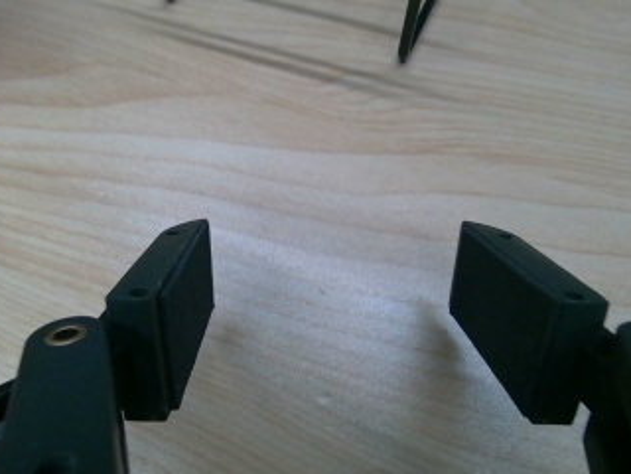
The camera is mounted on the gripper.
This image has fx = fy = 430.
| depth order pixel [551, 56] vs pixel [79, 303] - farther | pixel [551, 56] |
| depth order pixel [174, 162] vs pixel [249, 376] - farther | pixel [174, 162] |
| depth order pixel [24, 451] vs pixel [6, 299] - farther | pixel [6, 299] |
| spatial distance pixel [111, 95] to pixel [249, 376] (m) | 0.116 |
